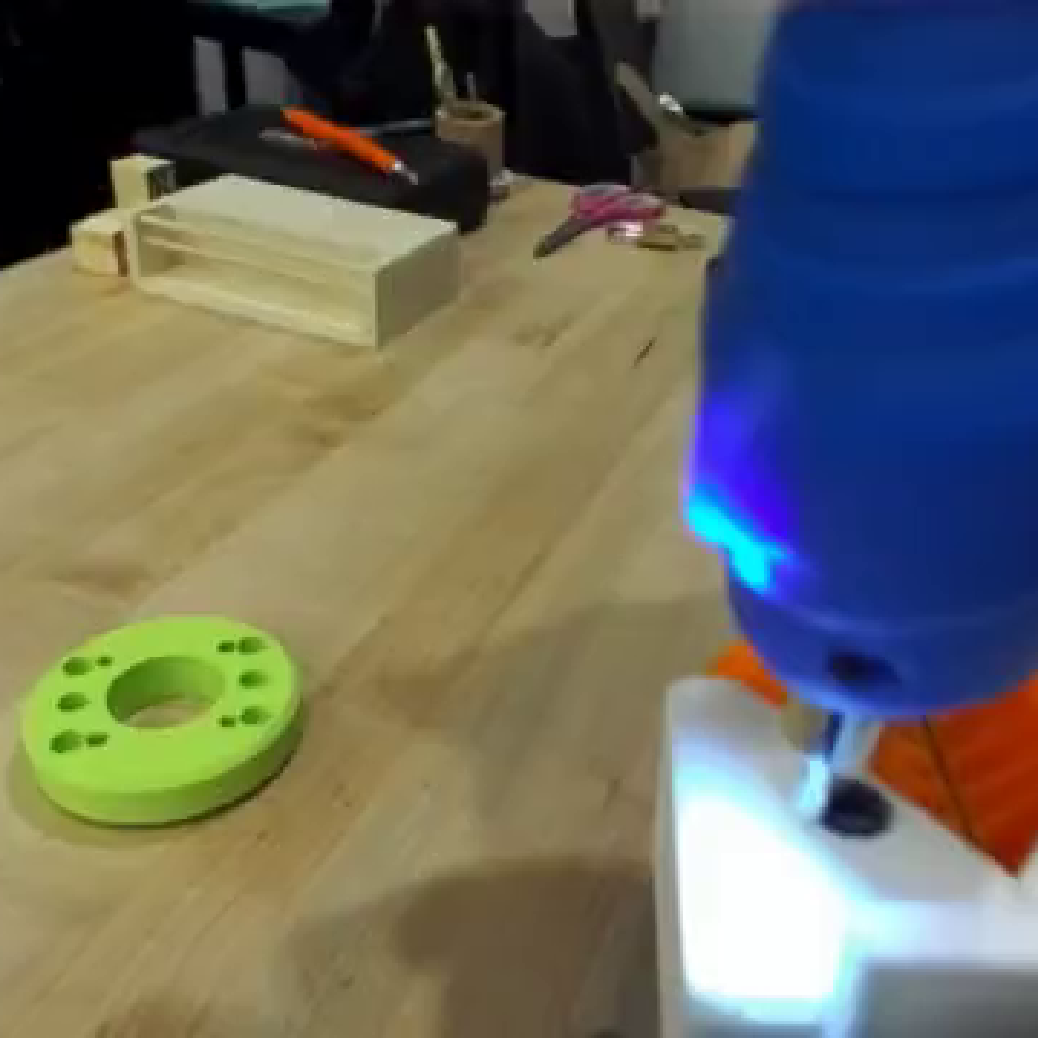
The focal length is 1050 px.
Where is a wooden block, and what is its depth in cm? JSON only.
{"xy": [295, 258], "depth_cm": 66.2}
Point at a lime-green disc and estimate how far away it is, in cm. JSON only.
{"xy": [160, 716], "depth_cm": 37.2}
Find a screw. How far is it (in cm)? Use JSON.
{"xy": [849, 814], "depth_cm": 11.7}
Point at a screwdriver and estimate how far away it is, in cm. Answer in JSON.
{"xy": [970, 344], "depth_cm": 7.5}
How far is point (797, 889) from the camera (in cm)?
10.7
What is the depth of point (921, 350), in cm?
7.6
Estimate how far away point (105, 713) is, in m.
0.348
